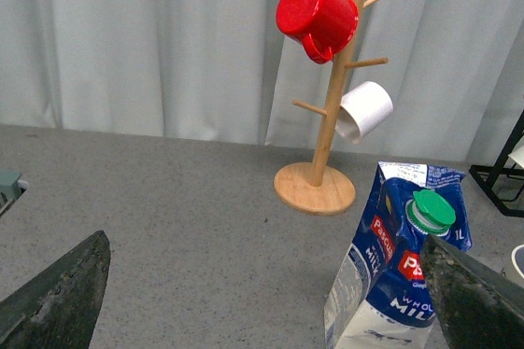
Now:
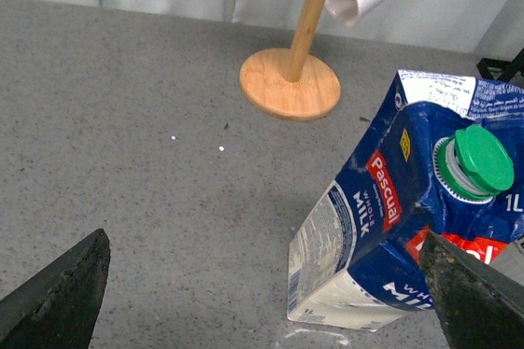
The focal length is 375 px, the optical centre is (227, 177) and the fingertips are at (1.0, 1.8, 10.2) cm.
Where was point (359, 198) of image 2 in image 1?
[369, 251]
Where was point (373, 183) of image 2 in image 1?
[376, 238]
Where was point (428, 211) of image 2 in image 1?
[405, 238]
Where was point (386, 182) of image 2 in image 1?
[384, 234]
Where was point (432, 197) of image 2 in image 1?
[406, 230]
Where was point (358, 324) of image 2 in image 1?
out of view
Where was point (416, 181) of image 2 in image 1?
[396, 222]
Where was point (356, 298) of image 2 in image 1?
[375, 322]
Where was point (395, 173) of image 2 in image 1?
[387, 224]
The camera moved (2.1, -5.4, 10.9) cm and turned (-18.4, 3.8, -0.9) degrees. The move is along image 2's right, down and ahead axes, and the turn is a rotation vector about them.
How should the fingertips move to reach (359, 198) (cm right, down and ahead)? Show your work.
Match in image 1: (369, 251)
Lens distortion: small
With the camera's turn undone = (369, 251) rotated by (18.4, -3.8, 0.9) degrees = (339, 131)
Disparity in y = 131 - 198 = -67 px
Pixels from centre = 131 - 177 = -46 px
Depth = (focal length × move down - pixels from centre × move ahead) / disparity = (375 × (-5.4) - (-46) × 10.9) / (-67) = (-2025 - (-501.4)) / (-67) = -1523.6 / (-67) = 22.7 cm
Right of the camera = (x - centre x) × depth / focal length = (359 - 227) × 22.7 / 375 = 8.0 cm
Down from the camera = (y - centre y) × depth / focal length = (198 - 177) × 22.7 / 375 = 1.3 cm
From the fingertips = (right, down, depth) - fingertips = (8.0, 1.3, 22.7) - (1.0, 1.8, 10.2) = (7.0, -0.5, 12.5) cm
Is that point where the fingertips would close? no
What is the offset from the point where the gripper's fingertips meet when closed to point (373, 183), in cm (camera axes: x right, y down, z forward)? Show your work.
Match in image 1: (376, 238)
Lens distortion: small
With the camera's turn undone = (376, 238) rotated by (18.4, -3.8, 0.9) degrees = (348, 119)
Disparity in y = 119 - 183 = -64 px
Pixels from centre = 119 - 177 = -58 px
Depth = (focal length × move down - pixels from centre × move ahead) / disparity = (375 × (-5.4) - (-58) × 10.9) / (-64) = (-2025 - (-632.2)) / (-64) = -1392.8 / (-64) = 21.8 cm
Right of the camera = (x - centre x) × depth / focal length = (373 - 227) × 21.8 / 375 = 8.5 cm
Down from the camera = (y - centre y) × depth / focal length = (183 - 177) × 21.8 / 375 = 0.3 cm
From the fingertips = (right, down, depth) - fingertips = (8.5, 0.3, 21.8) - (1.0, 1.8, 10.2) = (7.5, -1.5, 11.6) cm
Is that point where the fingertips would close? no
